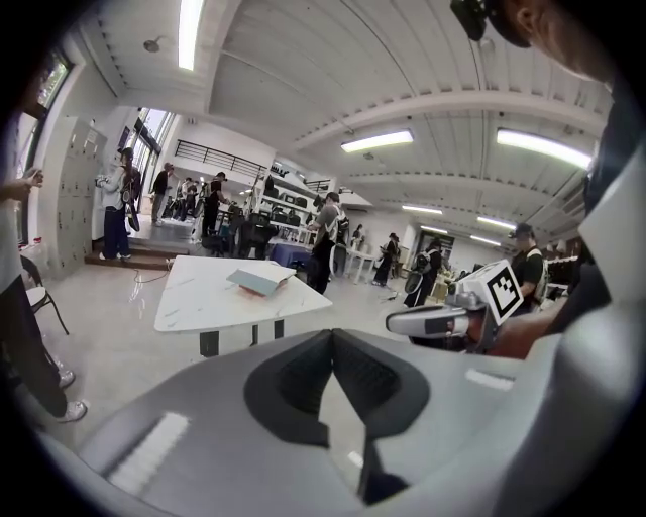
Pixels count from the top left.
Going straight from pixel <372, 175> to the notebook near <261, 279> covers 414.1 cm.
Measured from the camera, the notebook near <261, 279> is 60.5 cm away.
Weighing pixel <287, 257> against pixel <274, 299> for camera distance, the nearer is pixel <274, 299>.
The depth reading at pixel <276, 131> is 256.4 cm.
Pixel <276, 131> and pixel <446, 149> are 321.3 cm apart.
